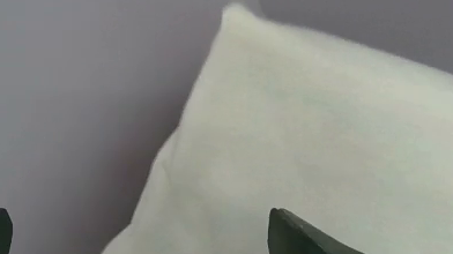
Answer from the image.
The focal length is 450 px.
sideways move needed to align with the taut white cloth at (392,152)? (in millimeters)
Right by 104 millimeters

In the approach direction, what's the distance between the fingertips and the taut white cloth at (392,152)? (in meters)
0.040 meters

